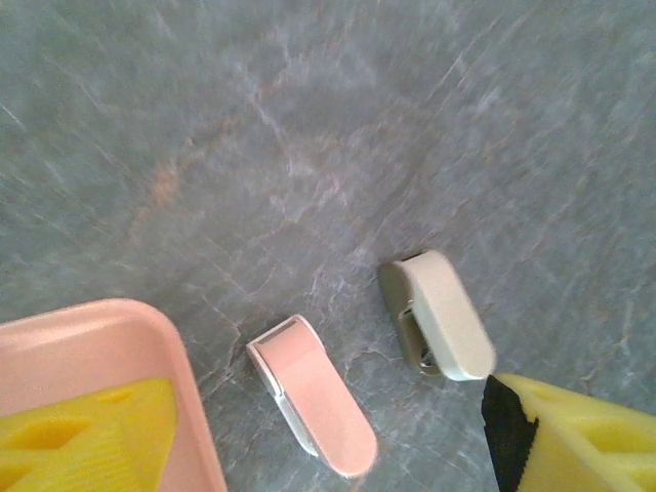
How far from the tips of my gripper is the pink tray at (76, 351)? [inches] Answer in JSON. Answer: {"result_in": 4.9}
